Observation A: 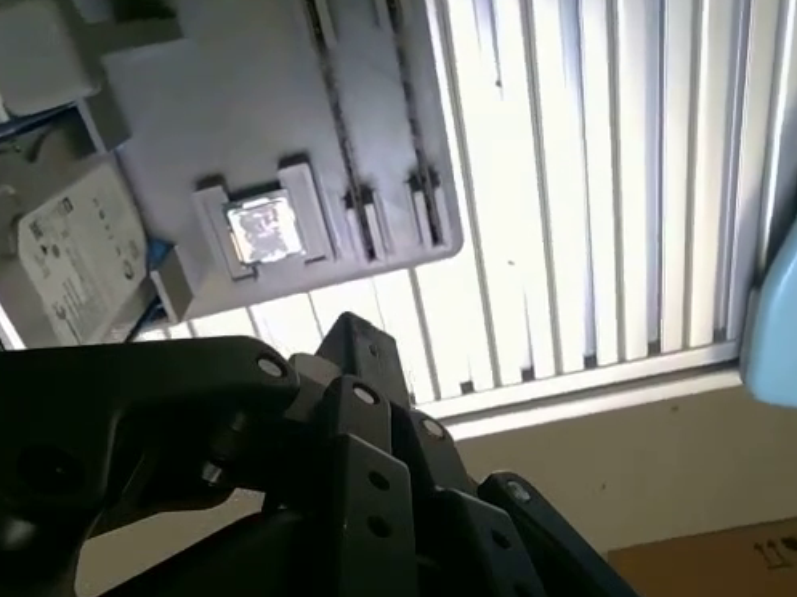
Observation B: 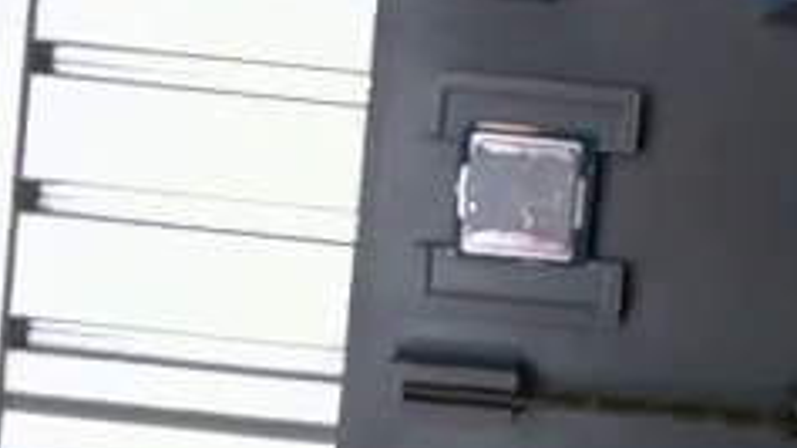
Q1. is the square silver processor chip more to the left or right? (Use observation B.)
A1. Right.

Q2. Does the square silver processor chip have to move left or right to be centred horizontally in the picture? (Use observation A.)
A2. Right.

